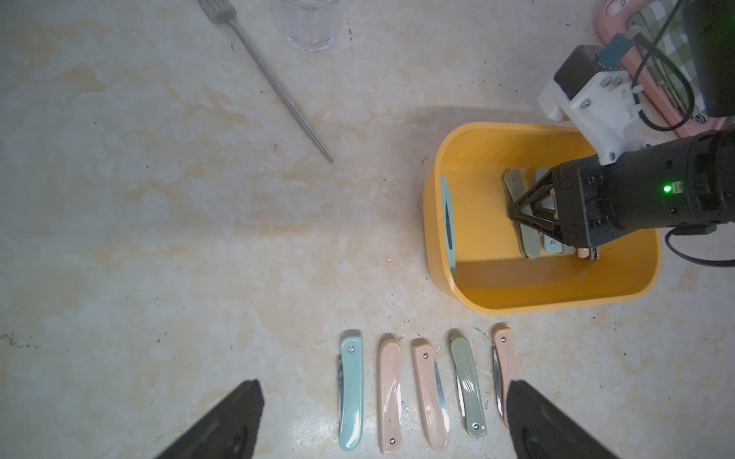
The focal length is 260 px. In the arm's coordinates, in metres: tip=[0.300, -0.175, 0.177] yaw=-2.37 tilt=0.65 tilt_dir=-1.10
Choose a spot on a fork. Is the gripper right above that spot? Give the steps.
Fork: at (270, 75)
Going straight down, the gripper lands at: (335, 315)
Gap right in the picture ≈ -0.072 m
Gap up in the picture ≈ 0.227 m
Picture right, in the arm's axes = (cos(yaw), sin(yaw)) = (cos(-2.37), sin(-2.37)) = (-0.717, -0.697)
Picture up, in the arm's axes = (-sin(yaw), cos(yaw)) = (0.697, -0.717)
Move = gap right × picture right + gap up × picture up = -0.072 × (-0.717, -0.697) + 0.227 × (0.697, -0.717) = (0.210, -0.113) m
Target = tip + move = (0.300, -0.175) + (0.210, -0.113) = (0.510, -0.288) m
Distance to move = √(0.210² + (-0.113)²) = 0.238 m
Lined up (within 0.02 m)? 0.238 ≥ 0.02, so no
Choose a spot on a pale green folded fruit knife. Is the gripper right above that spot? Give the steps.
Pale green folded fruit knife: at (529, 240)
Going straight down, the gripper lands at: (335, 315)
Gap right in the picture ≈ 0.214 m
Gap up in the picture ≈ 0.074 m
Picture right, in the arm's axes = (cos(yaw), sin(yaw)) = (cos(-2.37), sin(-2.37)) = (-0.717, -0.697)
Picture up, in the arm's axes = (-sin(yaw), cos(yaw)) = (0.697, -0.717)
Move = gap right × picture right + gap up × picture up = 0.214 × (-0.717, -0.697) + 0.074 × (0.697, -0.717) = (-0.102, -0.202) m
Target = tip + move = (0.300, -0.175) + (-0.102, -0.202) = (0.198, -0.377) m
Distance to move = √((-0.102)² + (-0.202)²) = 0.226 m
Lined up (within 0.02 m)? 0.226 ≥ 0.02, so no
